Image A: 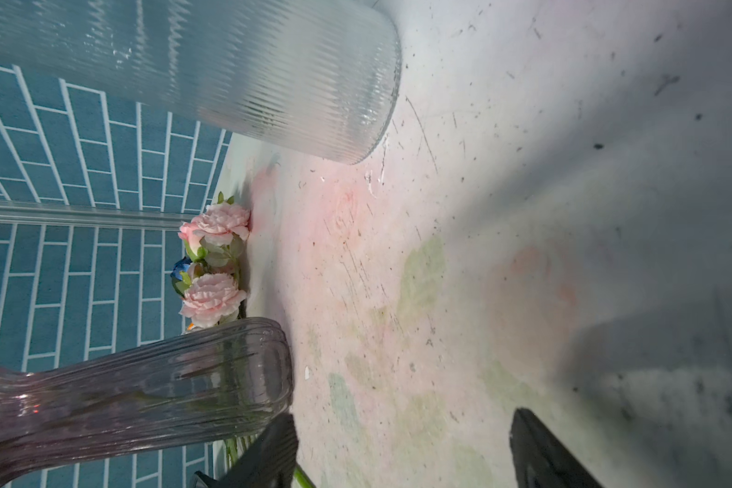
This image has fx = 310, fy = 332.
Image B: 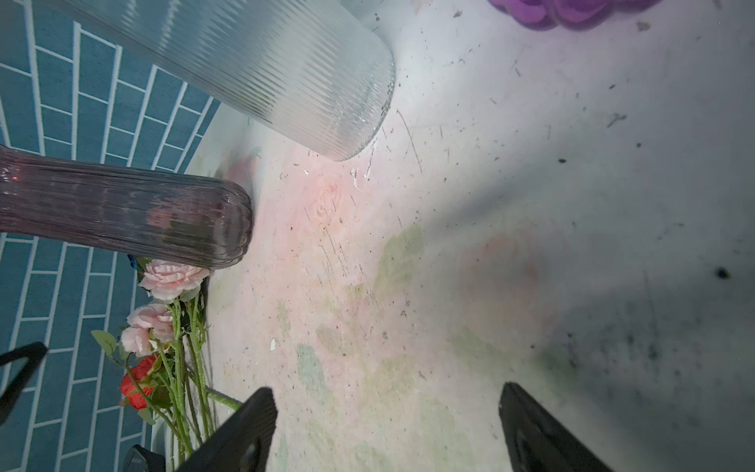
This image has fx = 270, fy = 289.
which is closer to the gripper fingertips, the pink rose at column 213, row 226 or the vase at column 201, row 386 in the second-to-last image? The vase
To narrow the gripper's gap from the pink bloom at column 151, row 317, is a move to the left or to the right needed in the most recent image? Left
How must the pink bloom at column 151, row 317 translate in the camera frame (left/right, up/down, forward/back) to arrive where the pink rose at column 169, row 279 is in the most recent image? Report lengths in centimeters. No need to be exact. Right by 5 cm; up by 6 cm; back by 3 cm
